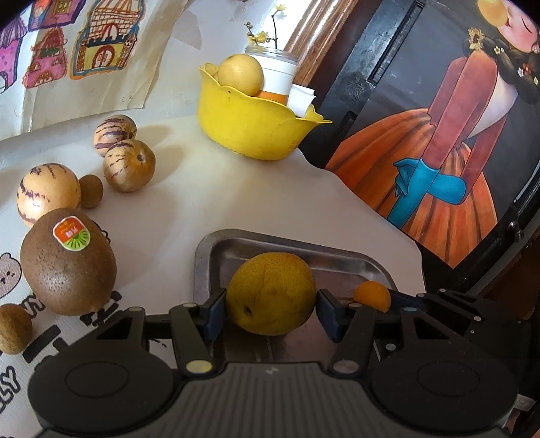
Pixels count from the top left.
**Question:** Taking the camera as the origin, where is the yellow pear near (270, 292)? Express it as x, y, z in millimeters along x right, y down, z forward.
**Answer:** (-1, 29, 121)

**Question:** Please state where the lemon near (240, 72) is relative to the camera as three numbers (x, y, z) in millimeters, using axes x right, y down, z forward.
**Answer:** (-35, -184, 240)

